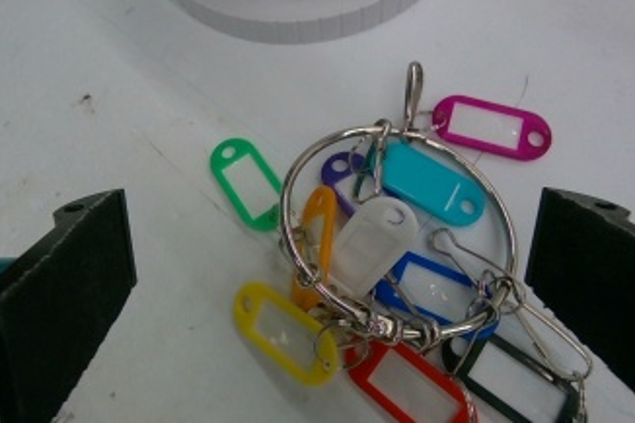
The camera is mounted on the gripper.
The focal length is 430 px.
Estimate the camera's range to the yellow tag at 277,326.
15.4 cm
